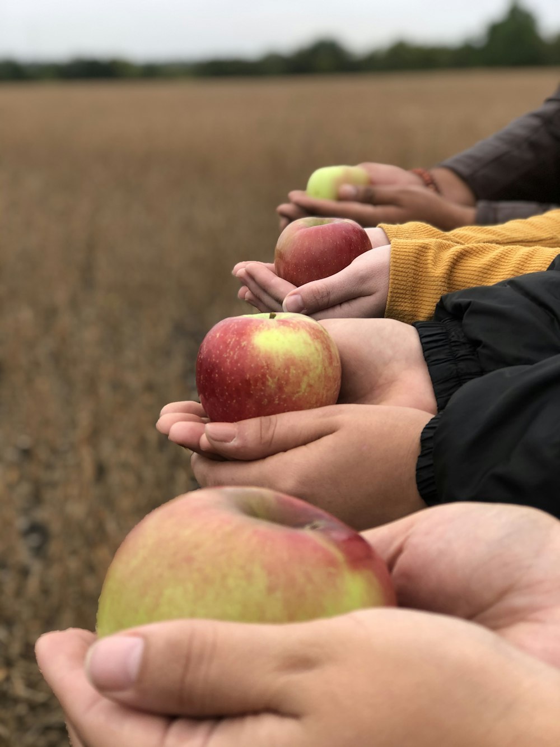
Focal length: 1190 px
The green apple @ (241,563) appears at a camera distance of 319 mm.
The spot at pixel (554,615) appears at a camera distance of 342 mm.
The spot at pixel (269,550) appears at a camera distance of 322 mm.
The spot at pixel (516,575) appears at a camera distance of 347 mm.
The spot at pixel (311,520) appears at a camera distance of 353 mm.
